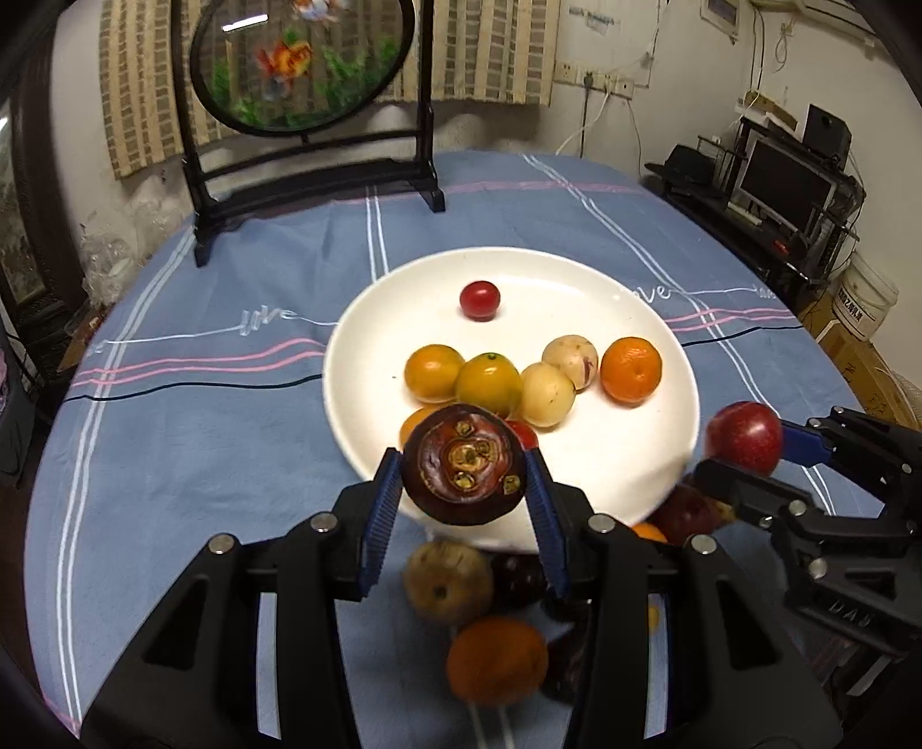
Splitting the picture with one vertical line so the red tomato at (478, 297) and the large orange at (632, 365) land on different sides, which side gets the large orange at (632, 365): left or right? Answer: right
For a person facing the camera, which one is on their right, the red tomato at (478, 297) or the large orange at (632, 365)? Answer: the red tomato
